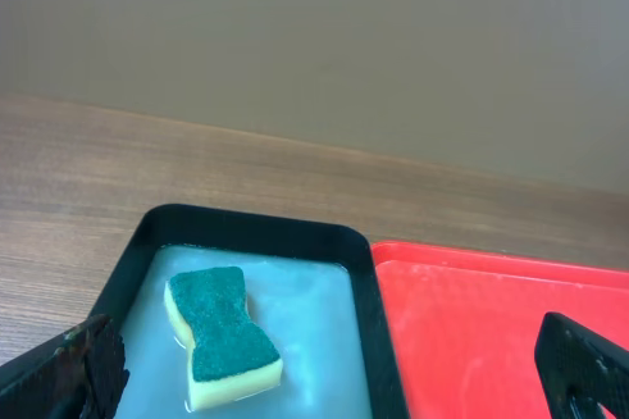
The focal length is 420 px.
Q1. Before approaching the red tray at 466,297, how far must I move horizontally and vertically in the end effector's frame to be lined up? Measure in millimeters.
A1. right by 125mm, down by 184mm

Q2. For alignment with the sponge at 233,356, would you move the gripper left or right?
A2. left

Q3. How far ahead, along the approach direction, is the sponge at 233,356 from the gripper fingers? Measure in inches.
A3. 4.2in

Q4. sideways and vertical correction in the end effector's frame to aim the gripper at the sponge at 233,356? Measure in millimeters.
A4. left by 57mm, down by 126mm

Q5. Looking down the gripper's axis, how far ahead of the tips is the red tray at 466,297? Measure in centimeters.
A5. 22.6cm

